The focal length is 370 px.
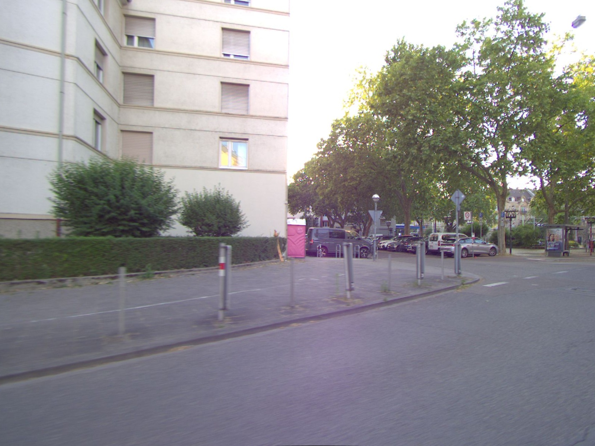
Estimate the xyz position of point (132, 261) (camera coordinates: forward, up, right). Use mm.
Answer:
(10613, -1037, -4634)

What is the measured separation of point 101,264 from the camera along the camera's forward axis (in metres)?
9.93

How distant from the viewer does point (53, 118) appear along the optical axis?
47.6 feet

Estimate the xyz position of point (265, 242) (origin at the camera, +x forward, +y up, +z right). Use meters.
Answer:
(15.99, -0.81, -1.37)

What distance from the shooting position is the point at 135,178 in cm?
1213

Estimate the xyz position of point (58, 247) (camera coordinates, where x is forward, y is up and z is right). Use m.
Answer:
(9.34, -0.58, -5.83)

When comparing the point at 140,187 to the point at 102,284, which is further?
the point at 140,187

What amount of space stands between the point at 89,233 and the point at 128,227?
6.88 feet

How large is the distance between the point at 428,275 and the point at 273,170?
485 inches

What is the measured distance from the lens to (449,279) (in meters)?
10.3

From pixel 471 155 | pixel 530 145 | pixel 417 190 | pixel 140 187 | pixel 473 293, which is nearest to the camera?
pixel 473 293

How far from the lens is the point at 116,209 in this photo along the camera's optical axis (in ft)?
37.7

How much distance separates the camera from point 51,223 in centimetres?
1440

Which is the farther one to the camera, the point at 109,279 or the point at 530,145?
the point at 530,145

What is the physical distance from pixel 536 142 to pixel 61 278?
91.2 ft

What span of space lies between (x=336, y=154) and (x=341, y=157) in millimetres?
9303

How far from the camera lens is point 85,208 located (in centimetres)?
1158

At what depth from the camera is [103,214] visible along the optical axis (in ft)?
37.3

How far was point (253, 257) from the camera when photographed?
15.0m

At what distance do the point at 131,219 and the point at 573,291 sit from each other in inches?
489

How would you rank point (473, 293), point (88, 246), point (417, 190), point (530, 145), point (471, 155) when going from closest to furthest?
point (473, 293), point (88, 246), point (530, 145), point (471, 155), point (417, 190)

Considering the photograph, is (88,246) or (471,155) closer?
(88,246)

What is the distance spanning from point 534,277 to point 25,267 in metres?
14.0
